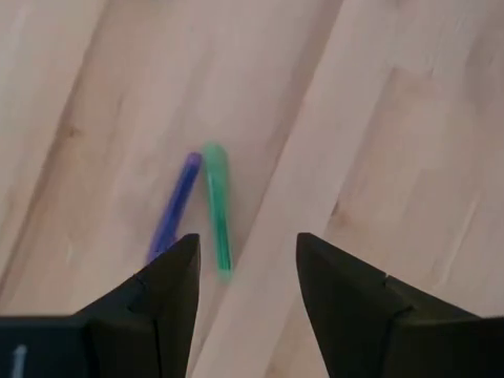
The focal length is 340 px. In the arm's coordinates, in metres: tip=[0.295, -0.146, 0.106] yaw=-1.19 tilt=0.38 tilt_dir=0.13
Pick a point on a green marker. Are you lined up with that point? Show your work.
Green marker: pixel (217, 210)
Spot straight below the gripper: (220, 224)
Error right in the image ≈ -0.002 m
Error up in the image ≈ 0.009 m
Image right, in the arm's axes = (cos(yaw), sin(yaw)) = (cos(-1.19), sin(-1.19)) = (0.372, -0.928)
Image up, in the arm's axes = (-sin(yaw), cos(yaw)) = (0.928, 0.372)
Move = error right × image right + error up × image up = -0.002 × (0.372, -0.928) + 0.009 × (0.928, 0.372) = (0.008, 0.005) m
Goal = tip + move = (0.295, -0.146) + (0.008, 0.005) = (0.303, -0.141) m
Distance to move = √(0.008² + 0.005²) = 0.009 m
Lined up (within 0.02 m)? 0.009 < 0.02, so yes
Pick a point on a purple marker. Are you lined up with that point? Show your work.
Purple marker: pixel (173, 205)
Spot straight below the gripper: (220, 224)
Error right in the image ≈ -0.029 m
Error up in the image ≈ 0.013 m
Image right, in the arm's axes = (cos(yaw), sin(yaw)) = (cos(-1.19), sin(-1.19)) = (0.372, -0.928)
Image up, in the arm's axes = (-sin(yaw), cos(yaw)) = (0.928, 0.372)
Move = error right × image right + error up × image up = -0.029 × (0.372, -0.928) + 0.013 × (0.928, 0.372) = (0.001, 0.032) m
Goal = tip + move = (0.295, -0.146) + (0.001, 0.032) = (0.296, -0.114) m
Distance to move = √(0.001² + 0.032²) = 0.032 m
Lined up (within 0.02 m)? 0.032 ≥ 0.02, so no
